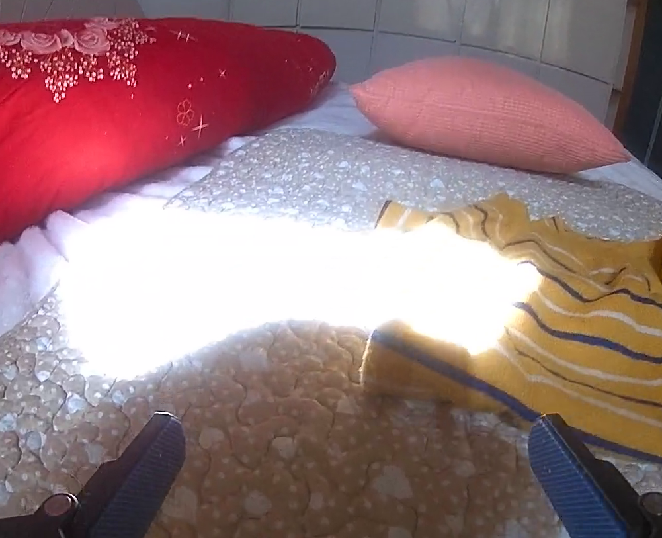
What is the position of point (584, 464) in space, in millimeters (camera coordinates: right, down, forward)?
(58, 44, 72)

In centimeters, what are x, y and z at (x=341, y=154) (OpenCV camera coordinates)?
(1.3, -14.8, 51.4)

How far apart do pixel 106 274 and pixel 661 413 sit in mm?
381

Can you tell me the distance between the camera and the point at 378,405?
199 millimetres

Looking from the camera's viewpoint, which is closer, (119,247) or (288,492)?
(288,492)

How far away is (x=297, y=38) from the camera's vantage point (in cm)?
88.4

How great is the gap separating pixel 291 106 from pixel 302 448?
71.2cm

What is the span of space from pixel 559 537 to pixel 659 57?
11.087 ft

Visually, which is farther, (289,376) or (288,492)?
(289,376)

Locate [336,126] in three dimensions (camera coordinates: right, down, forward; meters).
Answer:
(0.009, -0.284, 0.776)

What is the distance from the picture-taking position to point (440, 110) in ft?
1.737

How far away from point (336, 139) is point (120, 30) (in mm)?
361

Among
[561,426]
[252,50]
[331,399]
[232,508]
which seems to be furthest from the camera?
[252,50]

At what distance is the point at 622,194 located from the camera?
0.554 m

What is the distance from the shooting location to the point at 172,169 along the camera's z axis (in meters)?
0.491

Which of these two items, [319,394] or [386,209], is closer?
[319,394]

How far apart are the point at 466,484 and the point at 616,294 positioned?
165 millimetres

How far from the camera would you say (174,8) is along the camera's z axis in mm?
1576

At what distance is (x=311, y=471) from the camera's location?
164mm

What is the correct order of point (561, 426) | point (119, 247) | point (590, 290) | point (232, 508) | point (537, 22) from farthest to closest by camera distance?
point (537, 22)
point (119, 247)
point (590, 290)
point (232, 508)
point (561, 426)

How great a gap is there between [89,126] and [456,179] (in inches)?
16.70

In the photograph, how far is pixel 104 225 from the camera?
13.56 inches

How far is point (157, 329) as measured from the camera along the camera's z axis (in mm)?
235
